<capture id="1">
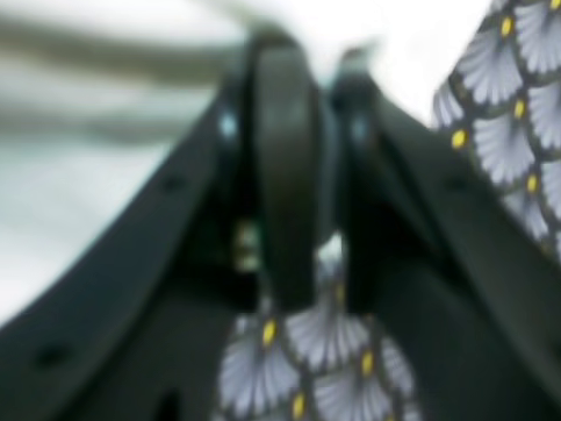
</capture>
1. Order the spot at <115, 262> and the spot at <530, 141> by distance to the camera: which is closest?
The spot at <115, 262>
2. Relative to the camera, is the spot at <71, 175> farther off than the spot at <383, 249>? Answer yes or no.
Yes
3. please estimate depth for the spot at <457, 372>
~2.9 inches
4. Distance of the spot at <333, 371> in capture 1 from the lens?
~8.3 inches
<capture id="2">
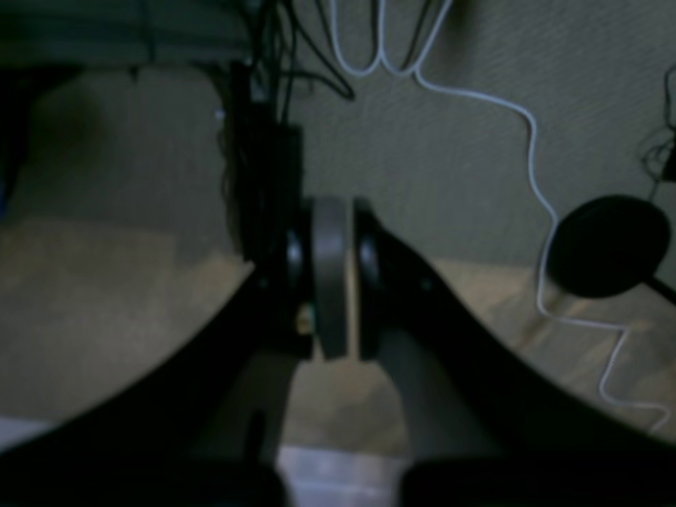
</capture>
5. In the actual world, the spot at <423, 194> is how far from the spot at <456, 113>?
~4.2 inches
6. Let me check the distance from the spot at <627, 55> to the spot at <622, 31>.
~1.1 inches
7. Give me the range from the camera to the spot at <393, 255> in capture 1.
~3.5 inches
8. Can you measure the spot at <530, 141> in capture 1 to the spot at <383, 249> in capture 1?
~5.8 inches
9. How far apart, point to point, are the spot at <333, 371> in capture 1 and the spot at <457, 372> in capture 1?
~5.6 inches
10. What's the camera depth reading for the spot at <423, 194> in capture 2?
~20.2 inches
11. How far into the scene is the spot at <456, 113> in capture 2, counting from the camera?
~18.3 inches
